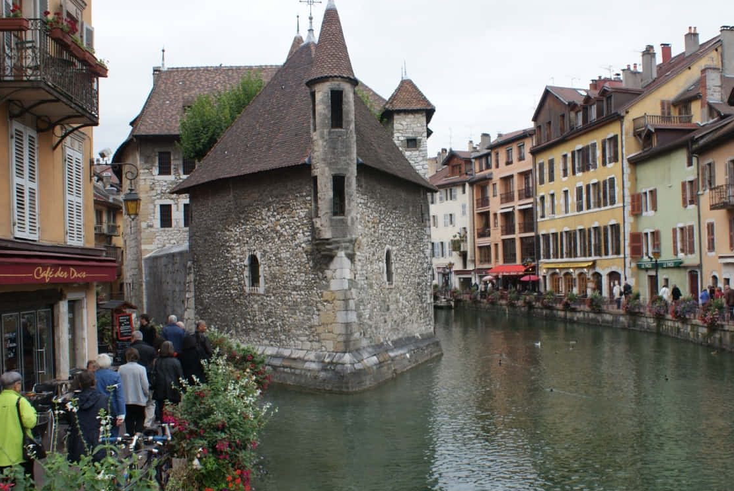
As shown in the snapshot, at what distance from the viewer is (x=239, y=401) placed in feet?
27.1

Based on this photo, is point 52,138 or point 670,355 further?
point 670,355

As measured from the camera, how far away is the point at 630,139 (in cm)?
4008

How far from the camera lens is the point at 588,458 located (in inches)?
465

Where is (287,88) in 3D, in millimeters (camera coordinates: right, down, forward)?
(-2517, -4999, 24297)

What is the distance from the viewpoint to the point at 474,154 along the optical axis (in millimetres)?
64307

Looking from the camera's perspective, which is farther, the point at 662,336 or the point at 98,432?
the point at 662,336

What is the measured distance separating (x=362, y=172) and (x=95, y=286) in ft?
27.5

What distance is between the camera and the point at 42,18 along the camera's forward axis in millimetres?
12662

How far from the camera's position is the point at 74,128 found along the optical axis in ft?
45.1

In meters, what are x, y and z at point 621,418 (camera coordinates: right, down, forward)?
(5.14, 3.50, 14.67)

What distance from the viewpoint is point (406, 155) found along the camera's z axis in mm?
31425

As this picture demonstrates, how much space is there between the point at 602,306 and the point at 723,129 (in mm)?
10532

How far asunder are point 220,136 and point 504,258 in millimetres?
33670

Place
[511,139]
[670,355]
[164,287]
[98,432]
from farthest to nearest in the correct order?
[511,139], [164,287], [670,355], [98,432]

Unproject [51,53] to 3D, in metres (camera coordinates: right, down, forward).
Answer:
(-5.02, -3.06, 12.39)

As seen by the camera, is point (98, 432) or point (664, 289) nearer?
point (98, 432)

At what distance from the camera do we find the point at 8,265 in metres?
9.96

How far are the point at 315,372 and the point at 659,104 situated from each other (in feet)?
91.9

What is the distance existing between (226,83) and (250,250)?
17.4 m

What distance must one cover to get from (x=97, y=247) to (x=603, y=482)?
1149 centimetres

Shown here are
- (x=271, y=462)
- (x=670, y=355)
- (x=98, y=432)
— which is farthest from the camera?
(x=670, y=355)

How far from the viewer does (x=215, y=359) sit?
10100 millimetres
